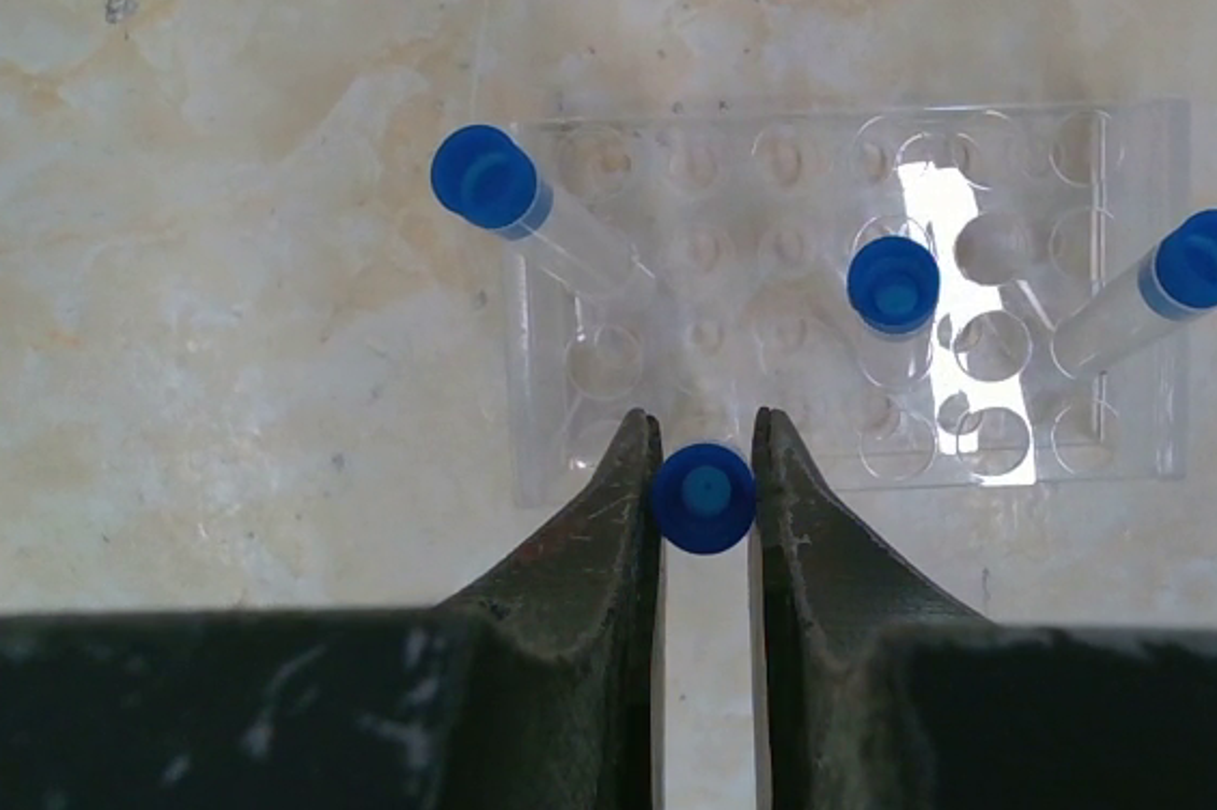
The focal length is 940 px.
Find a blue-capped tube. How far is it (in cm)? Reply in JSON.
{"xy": [1202, 266], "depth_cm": 12.9}
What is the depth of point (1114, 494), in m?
0.220
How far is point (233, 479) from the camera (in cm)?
21.4
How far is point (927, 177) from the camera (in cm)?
21.1
